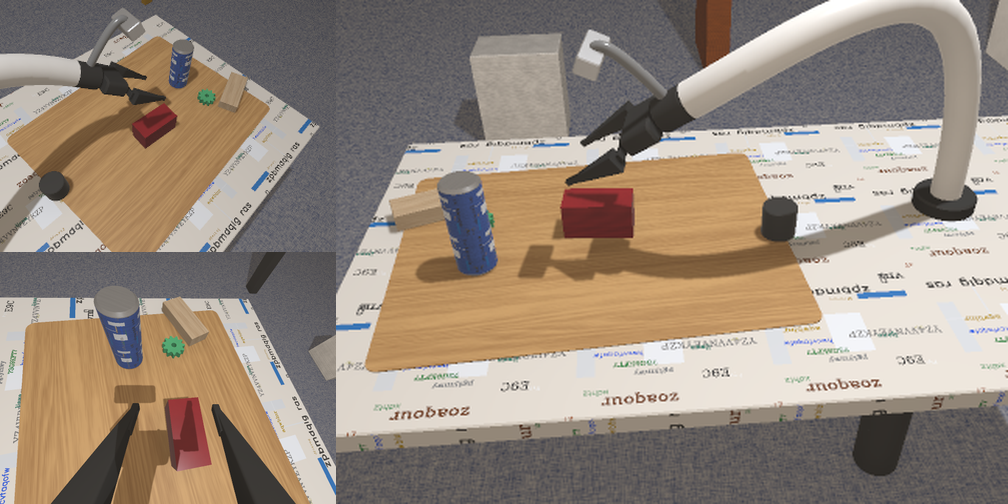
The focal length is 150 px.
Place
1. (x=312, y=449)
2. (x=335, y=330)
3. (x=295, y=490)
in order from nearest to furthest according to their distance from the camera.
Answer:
(x=295, y=490) → (x=312, y=449) → (x=335, y=330)

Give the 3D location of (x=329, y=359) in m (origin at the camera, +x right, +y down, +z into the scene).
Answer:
(1.312, -0.148, 1.121)

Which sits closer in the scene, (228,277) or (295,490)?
(295,490)

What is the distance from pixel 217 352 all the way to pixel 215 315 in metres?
0.12

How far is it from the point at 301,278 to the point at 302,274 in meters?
0.12

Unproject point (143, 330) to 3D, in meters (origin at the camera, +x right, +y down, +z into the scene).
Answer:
(-0.056, -0.107, 0.342)

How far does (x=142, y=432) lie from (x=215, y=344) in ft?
0.85

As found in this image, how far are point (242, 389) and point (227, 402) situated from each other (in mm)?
52

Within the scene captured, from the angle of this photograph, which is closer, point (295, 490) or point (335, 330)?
point (295, 490)

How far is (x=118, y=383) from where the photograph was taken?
11.05 inches

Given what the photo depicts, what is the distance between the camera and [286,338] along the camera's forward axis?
1.30 meters

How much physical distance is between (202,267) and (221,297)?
1.484ft

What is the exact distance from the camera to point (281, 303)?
151.9 centimetres

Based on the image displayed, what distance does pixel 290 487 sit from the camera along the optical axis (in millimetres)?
236

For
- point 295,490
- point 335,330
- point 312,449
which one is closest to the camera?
point 295,490

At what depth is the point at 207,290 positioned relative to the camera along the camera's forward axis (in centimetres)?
142.9

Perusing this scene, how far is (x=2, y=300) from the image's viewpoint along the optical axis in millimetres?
329

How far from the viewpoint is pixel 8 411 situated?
0.24 m

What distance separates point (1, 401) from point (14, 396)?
0.02m

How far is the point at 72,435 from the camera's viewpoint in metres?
0.23

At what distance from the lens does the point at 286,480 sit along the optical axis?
0.788 feet

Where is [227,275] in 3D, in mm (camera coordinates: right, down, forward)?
(639, -1093, 1587)
